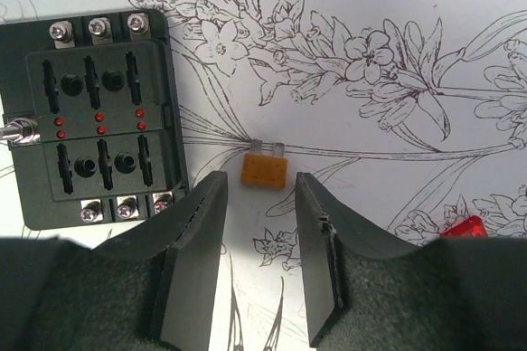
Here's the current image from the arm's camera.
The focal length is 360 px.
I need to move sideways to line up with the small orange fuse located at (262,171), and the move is 0.004 meters to the right.
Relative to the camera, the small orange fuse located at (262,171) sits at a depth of 0.150 meters.
